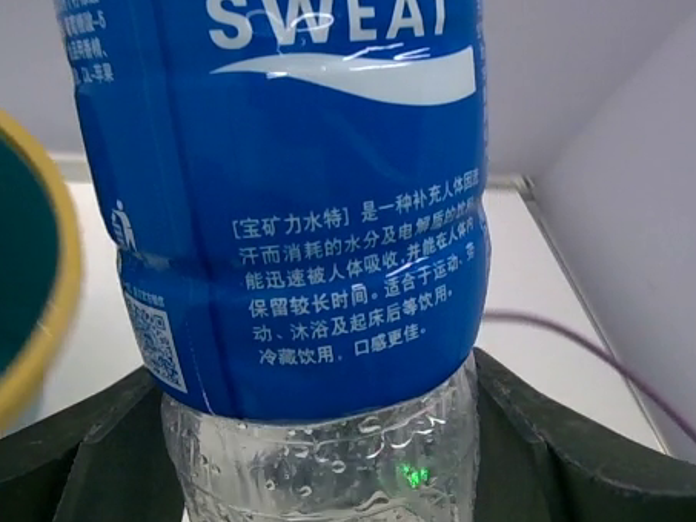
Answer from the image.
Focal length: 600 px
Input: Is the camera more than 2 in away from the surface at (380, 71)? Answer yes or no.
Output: Yes
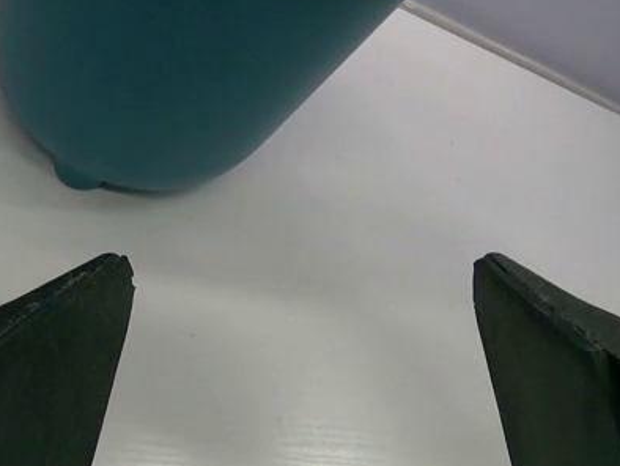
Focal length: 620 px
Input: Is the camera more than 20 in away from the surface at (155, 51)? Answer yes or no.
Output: No
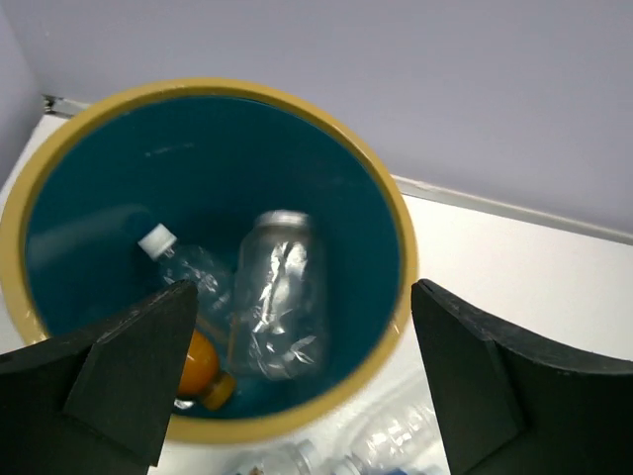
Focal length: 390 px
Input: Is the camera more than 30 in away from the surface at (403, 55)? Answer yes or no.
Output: No
